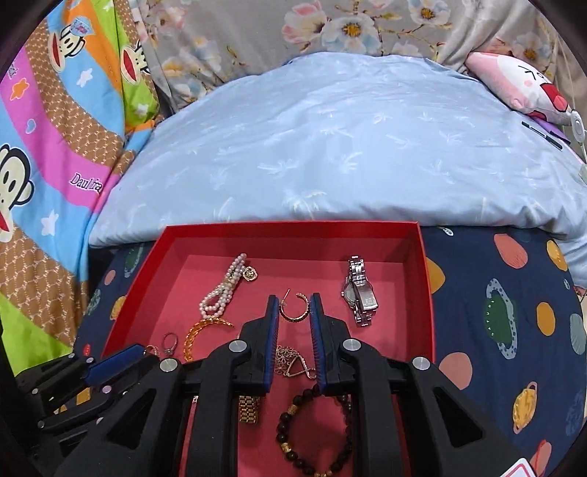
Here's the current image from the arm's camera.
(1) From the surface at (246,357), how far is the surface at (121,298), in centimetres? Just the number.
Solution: 27
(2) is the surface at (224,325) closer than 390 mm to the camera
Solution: yes
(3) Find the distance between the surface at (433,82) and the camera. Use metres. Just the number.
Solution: 0.45
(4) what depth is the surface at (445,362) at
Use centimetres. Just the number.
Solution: 12
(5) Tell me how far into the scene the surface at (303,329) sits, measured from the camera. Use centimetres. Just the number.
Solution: 17
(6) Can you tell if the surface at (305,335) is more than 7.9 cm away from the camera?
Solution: yes
